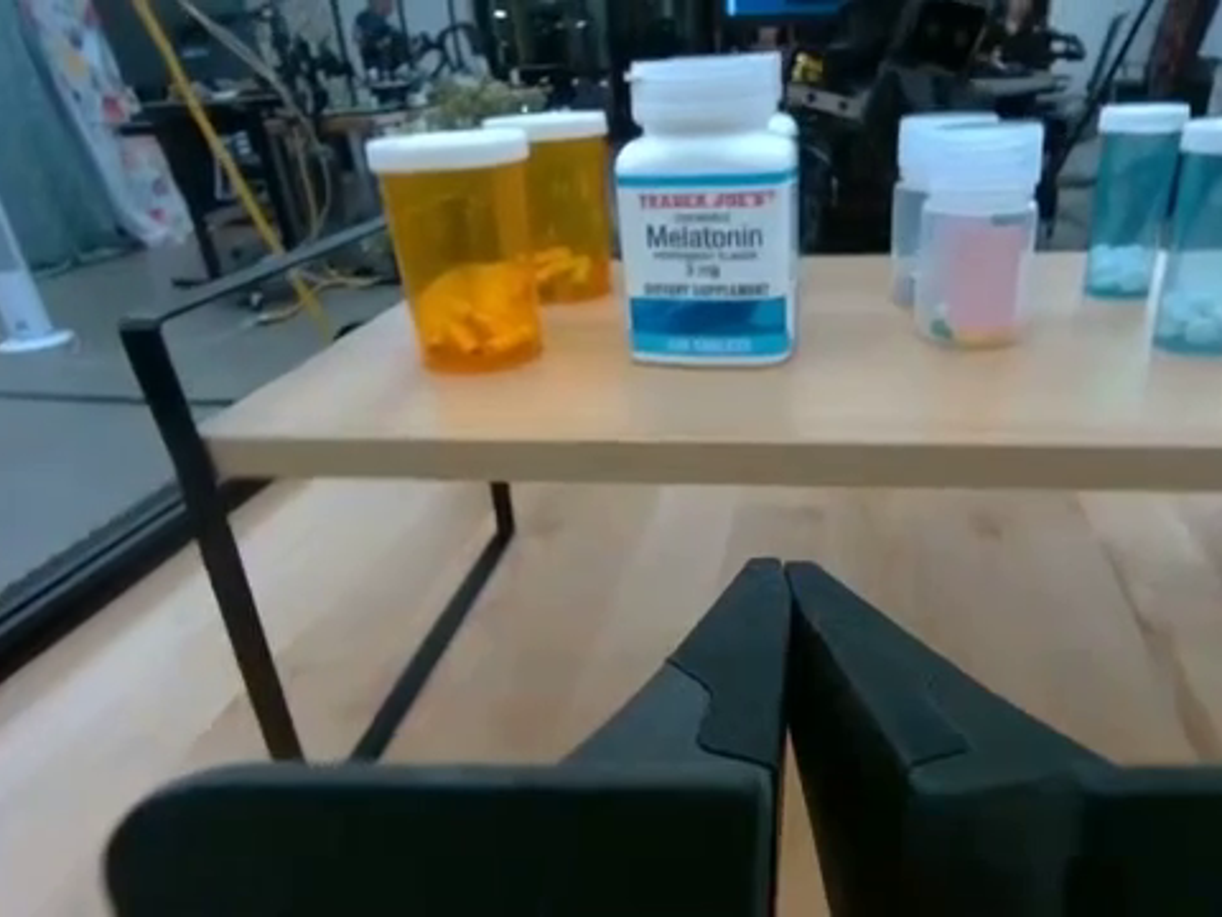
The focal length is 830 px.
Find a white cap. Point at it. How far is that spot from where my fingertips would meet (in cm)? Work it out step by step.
Where the fingertips would meet: pixel (783, 611), depth ≈ 11.0 cm
White cap: pixel (436, 151), depth ≈ 22.3 cm
Ahead = object depth - fingertip depth = 22.3 - 11.0 = 11.3 cm
Right of the fingertips ≈ -8.4 cm
Down from the fingertips ≈ -10.5 cm
Straight-line distance = √(ahead² + right² + down²) = √(11.3² + (-8.4)² + (-10.5)²) = 17.6 cm
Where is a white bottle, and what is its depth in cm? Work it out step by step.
Pixel: (709, 166)
Opposite edges: (706, 59), (706, 365)
Apparent size = 365 - 59 = 306 px
True size ≈ 8.2 cm
Depth = focal length × true size / apparent size = 830 × 8.2 / 306 = 22.2 cm
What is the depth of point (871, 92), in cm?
48.2
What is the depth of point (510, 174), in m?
0.237
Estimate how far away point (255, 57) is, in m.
3.642
